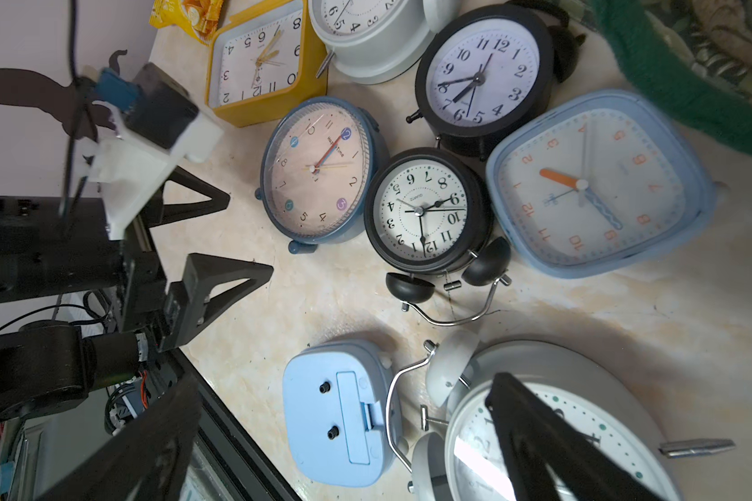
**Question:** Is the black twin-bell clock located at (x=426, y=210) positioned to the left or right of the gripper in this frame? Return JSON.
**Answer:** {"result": "right"}

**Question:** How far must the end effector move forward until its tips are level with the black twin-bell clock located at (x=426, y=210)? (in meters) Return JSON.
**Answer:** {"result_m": 0.13}

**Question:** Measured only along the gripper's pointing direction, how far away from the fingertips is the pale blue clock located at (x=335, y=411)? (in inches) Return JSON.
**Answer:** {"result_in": 3}

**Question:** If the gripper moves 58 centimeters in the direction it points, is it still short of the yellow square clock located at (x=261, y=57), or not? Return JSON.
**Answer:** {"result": false}

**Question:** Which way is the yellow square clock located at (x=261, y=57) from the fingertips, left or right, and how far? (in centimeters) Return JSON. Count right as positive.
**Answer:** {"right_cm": -10}

